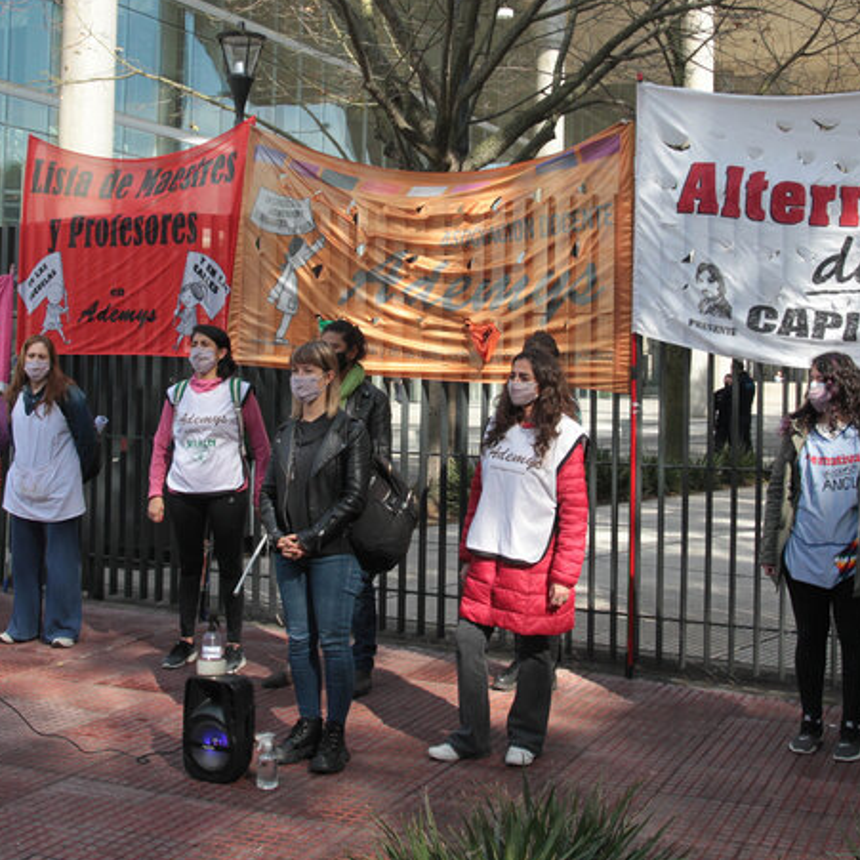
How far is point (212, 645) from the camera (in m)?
5.422
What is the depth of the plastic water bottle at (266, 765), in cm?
535.5
